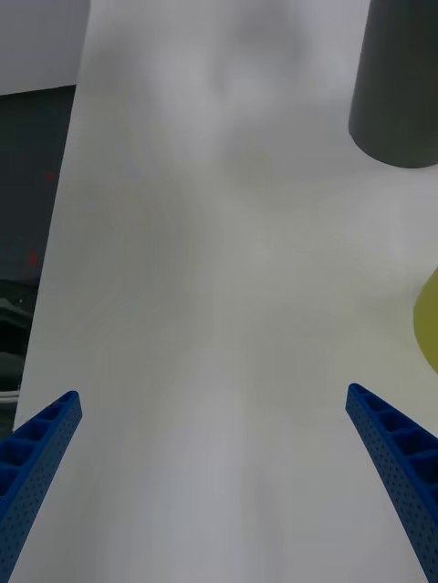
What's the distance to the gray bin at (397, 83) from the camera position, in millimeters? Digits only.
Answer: 398
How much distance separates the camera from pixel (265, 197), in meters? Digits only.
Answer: 0.483
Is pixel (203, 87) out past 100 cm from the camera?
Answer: No
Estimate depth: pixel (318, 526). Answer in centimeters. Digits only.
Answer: 30.7
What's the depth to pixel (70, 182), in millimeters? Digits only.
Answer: 518
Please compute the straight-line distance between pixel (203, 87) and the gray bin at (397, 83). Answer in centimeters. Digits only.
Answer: 32.2
